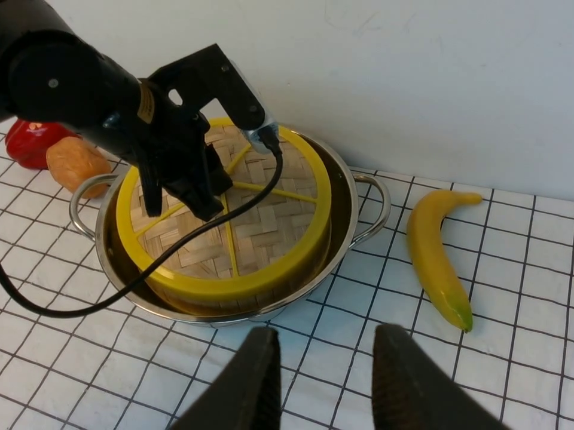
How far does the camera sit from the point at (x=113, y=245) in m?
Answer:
0.573 meters
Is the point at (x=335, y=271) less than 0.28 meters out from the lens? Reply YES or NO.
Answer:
NO
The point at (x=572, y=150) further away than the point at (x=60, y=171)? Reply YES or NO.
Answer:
NO
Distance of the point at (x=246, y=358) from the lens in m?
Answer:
0.099 meters
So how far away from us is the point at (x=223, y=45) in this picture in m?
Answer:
0.632 meters
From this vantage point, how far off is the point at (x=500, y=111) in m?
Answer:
0.577 meters
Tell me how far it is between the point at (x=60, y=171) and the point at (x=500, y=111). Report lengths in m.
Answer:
0.518 meters
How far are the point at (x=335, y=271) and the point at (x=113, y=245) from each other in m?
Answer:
0.238 meters
